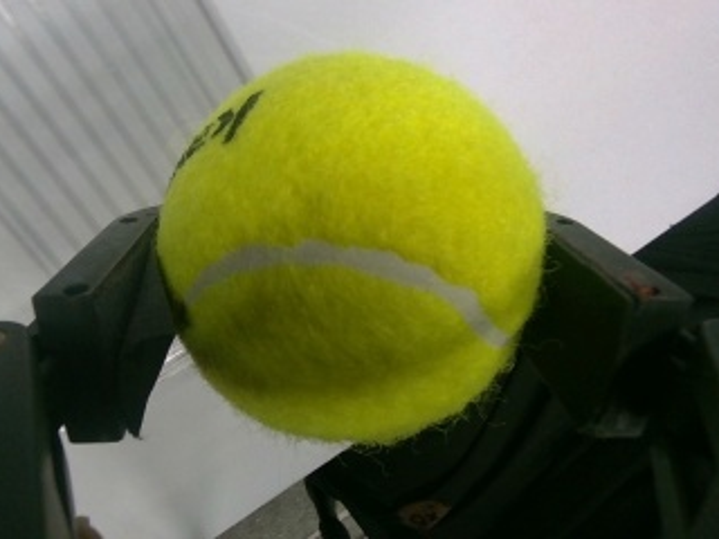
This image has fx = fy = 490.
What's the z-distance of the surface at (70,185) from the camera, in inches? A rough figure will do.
Looks like 7 in.
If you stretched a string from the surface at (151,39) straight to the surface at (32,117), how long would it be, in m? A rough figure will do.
Roughly 0.05 m.
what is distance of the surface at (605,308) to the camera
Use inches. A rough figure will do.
Close to 3 in.
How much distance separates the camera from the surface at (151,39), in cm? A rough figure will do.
Looks like 18 cm.
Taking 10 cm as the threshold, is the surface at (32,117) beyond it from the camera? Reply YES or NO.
YES.
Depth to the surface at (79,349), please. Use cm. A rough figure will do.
It's about 7 cm away.
